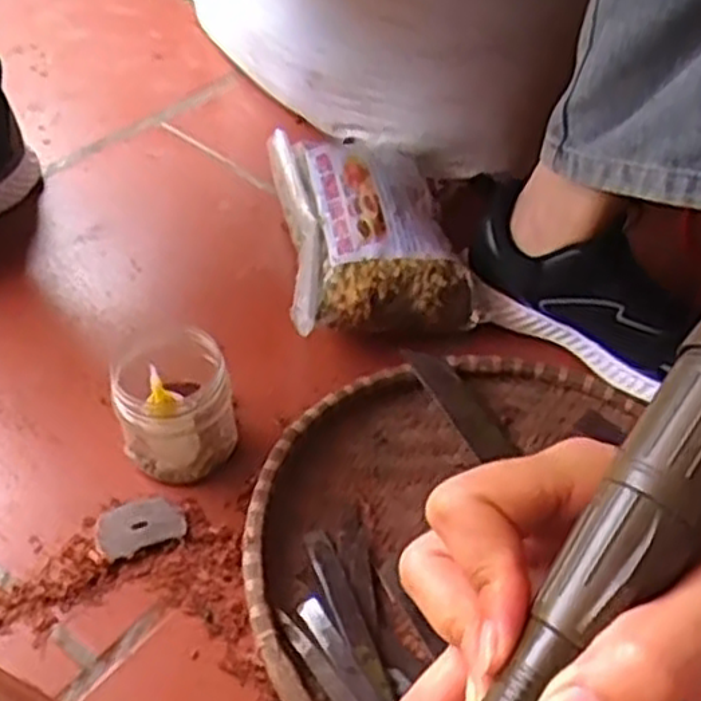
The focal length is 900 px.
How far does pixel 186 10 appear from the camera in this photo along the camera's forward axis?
106.8 cm

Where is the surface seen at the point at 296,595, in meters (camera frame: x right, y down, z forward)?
(-0.032, 0.147, 0.535)

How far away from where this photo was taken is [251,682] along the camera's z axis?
19.96 inches

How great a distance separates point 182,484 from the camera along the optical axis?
23.40 inches

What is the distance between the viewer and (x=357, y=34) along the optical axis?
2.699 ft

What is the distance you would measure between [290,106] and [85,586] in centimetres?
55.1

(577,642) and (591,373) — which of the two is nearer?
(577,642)

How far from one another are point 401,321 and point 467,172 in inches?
8.34

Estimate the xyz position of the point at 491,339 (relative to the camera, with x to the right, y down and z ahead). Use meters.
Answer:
(0.108, -0.008, 0.690)

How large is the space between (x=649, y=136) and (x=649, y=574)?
408 millimetres

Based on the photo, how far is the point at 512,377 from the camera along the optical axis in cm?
67.0

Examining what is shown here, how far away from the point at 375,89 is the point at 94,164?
0.274 metres

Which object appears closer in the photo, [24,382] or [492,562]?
[492,562]

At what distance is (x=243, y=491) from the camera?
0.596m

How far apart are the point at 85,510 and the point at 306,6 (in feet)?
1.655

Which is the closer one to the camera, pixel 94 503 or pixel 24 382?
pixel 94 503

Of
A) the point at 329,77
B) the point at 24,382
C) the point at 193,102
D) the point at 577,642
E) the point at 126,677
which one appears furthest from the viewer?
the point at 193,102

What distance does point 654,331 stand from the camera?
2.061ft

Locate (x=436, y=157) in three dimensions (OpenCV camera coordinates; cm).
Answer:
(7.8, -17.5, 81.7)

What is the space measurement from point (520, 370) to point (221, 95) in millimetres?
494

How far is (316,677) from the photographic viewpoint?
1.611 feet

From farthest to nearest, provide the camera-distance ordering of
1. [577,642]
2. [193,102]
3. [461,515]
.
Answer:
[193,102]
[461,515]
[577,642]

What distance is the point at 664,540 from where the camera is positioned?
0.201m
